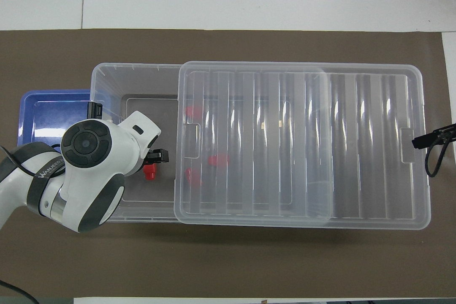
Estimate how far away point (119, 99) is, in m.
0.874
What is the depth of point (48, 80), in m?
0.881
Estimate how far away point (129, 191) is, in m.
0.844
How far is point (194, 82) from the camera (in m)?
0.701
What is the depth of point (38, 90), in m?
0.864
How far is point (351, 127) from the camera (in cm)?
67.9
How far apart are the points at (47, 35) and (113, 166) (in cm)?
69.7
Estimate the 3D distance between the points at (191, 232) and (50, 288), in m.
0.420
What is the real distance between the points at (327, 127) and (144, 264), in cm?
60.6
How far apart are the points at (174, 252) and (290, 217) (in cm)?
35.2
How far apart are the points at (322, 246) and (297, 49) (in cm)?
59.3
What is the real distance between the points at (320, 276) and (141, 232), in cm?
52.4
